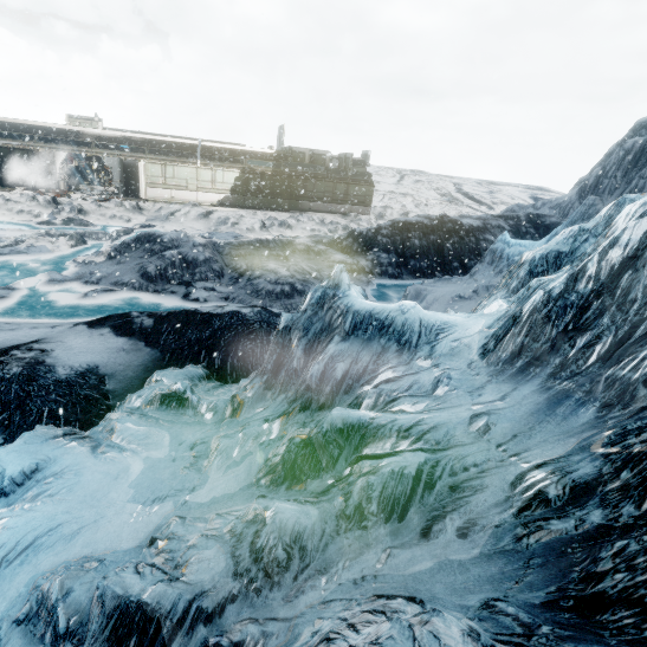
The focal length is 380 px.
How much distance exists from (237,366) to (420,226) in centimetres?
1629

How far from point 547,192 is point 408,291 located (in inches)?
2441

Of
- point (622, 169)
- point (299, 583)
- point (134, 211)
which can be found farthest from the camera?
point (622, 169)

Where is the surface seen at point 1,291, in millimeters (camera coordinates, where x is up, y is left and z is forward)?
(999, 9915, 11246)

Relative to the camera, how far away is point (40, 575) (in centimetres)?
356

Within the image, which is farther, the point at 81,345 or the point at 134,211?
the point at 134,211

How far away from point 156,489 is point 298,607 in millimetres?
2511

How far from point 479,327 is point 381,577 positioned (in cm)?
234

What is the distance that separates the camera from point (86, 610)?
10.1ft

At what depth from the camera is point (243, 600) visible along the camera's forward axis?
261 cm

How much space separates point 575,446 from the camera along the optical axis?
2.23 m

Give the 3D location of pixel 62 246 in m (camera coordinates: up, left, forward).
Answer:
(3.52, 11.90, 16.61)

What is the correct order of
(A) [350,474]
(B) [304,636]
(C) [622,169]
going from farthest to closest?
1. (C) [622,169]
2. (A) [350,474]
3. (B) [304,636]

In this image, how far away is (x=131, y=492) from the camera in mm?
4312

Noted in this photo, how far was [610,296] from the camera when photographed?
2.66m

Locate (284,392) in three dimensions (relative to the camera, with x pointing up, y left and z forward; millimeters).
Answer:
(-808, 475, 4552)

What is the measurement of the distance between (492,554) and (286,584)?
4.36 ft

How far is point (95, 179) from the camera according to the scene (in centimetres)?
3188

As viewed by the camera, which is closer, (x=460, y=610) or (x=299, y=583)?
(x=460, y=610)

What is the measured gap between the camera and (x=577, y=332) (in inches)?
107

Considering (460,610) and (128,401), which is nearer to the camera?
(460,610)

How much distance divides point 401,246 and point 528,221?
10.5 m

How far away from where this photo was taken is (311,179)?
30.1 meters
